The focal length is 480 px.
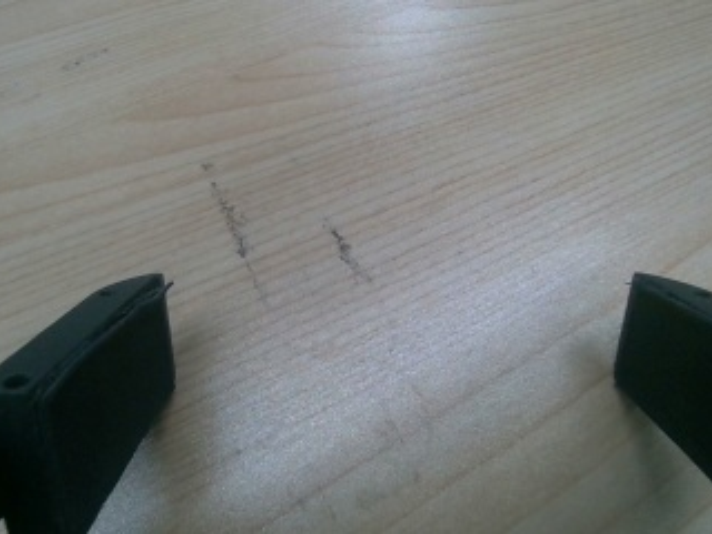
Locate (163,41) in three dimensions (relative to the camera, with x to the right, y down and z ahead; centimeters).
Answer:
(-5.8, -6.8, 14.2)

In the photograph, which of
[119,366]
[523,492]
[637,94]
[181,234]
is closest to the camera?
[119,366]

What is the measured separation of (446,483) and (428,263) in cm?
4.6

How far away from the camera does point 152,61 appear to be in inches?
5.42

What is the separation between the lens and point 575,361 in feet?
0.329

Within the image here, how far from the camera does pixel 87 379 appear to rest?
0.201ft

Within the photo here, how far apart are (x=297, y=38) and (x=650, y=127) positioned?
0.332ft

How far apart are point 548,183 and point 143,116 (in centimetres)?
10.7

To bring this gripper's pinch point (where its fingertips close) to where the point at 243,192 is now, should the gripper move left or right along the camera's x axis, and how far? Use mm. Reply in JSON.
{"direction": "left", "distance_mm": 34}

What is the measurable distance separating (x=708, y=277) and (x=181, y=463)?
0.390ft

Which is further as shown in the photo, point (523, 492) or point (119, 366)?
point (523, 492)

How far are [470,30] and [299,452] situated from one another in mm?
128

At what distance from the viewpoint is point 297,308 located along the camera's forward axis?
0.104 m

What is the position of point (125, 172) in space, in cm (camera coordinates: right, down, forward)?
(-5.8, -2.4, 12.0)

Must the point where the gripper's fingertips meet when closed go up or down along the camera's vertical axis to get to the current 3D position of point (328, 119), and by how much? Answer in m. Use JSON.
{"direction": "up", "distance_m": 0.046}

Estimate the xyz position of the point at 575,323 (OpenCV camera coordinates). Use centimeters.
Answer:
(4.7, 1.2, 10.4)

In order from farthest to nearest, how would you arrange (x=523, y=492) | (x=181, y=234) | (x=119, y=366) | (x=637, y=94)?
1. (x=637, y=94)
2. (x=181, y=234)
3. (x=523, y=492)
4. (x=119, y=366)

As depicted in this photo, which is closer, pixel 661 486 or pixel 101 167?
pixel 661 486

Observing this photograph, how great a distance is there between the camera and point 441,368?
0.325 ft

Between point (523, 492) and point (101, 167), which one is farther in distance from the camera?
point (101, 167)

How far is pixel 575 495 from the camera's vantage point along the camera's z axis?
89mm

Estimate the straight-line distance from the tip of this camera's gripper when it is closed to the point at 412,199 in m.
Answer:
0.024

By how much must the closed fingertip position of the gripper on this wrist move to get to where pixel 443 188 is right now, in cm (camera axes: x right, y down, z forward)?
(1.5, -2.6, 0.6)

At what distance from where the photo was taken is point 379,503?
8.8 cm

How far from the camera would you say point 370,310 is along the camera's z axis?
0.104 meters

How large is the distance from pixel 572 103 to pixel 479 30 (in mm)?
37

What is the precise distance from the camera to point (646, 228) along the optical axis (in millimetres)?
115
